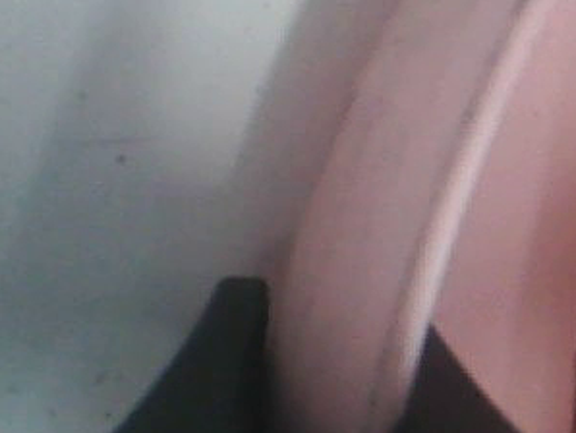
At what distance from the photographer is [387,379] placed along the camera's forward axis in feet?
0.314

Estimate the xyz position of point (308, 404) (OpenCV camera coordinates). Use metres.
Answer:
(0.002, 0.018, 0.095)

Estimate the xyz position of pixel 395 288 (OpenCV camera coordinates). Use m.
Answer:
(0.010, 0.006, 0.088)

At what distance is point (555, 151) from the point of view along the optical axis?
13.6cm

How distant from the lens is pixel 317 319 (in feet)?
0.314

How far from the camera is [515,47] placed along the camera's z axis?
0.284 feet

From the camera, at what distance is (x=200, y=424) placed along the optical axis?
0.085m

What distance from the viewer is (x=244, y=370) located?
0.095 meters

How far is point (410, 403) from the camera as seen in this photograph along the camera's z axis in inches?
3.63

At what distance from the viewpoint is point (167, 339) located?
0.394ft

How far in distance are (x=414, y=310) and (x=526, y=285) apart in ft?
0.181

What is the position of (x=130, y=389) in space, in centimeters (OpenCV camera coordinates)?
(-1.9, 2.0, 11.9)

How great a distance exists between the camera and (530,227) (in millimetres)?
137
